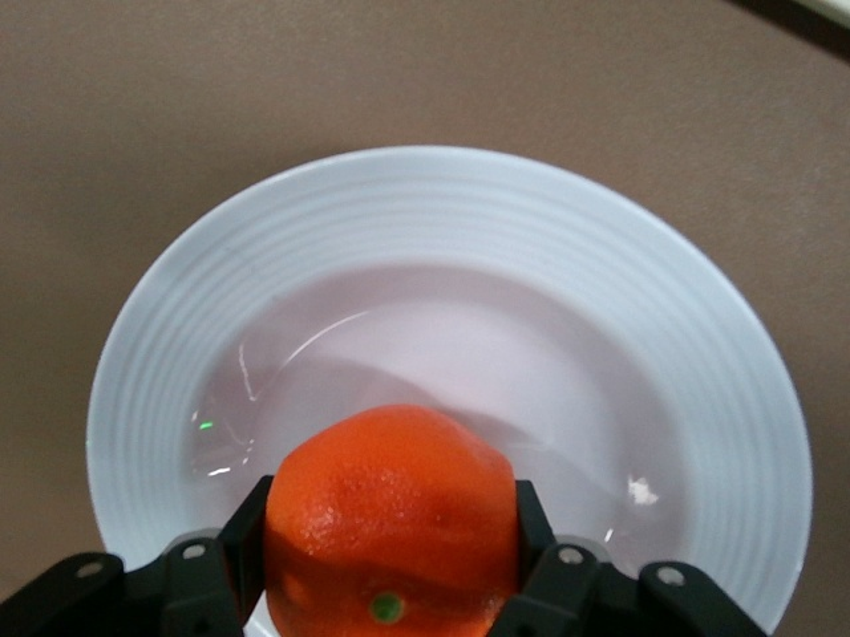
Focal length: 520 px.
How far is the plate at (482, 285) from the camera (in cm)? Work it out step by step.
Real span ≈ 19.5 cm
Opposite edges: (108, 339), (798, 407)
Span in pixels = √((798 − 108)² + (407 − 339)²) = 693 px
Depth = focal length × real span / span in pixels = 520 × 19.5 / 693 = 14.6 cm
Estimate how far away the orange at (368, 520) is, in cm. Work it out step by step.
Real span ≈ 6.2 cm
Opposite edges: (266, 520), (515, 520)
Span in pixels = 515 − 266 = 249 px
Depth = focal length × real span / span in pixels = 520 × 6.2 / 249 = 12.9 cm
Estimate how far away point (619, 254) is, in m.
0.137
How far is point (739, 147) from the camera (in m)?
0.150
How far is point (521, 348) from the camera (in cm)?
16.6
